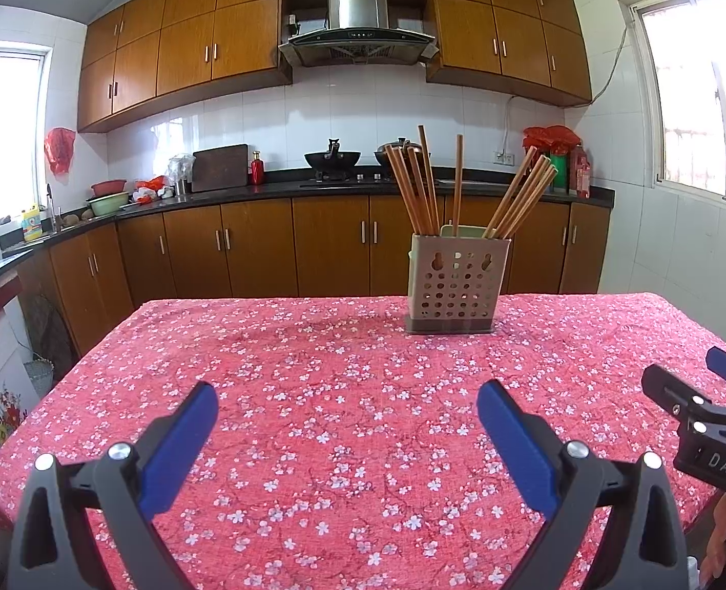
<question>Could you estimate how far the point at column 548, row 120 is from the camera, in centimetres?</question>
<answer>I'd estimate 179.5 centimetres.</answer>
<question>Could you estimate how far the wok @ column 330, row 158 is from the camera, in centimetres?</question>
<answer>I'd estimate 153.9 centimetres.</answer>
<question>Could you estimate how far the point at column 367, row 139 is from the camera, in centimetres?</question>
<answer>I'd estimate 187.8 centimetres.</answer>
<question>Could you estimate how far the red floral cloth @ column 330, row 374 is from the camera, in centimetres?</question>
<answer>I'd estimate 35.1 centimetres.</answer>
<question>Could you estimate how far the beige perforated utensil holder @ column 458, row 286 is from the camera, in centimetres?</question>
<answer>I'd estimate 41.2 centimetres.</answer>
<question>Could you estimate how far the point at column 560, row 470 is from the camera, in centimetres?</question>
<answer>I'd estimate 6.0 centimetres.</answer>
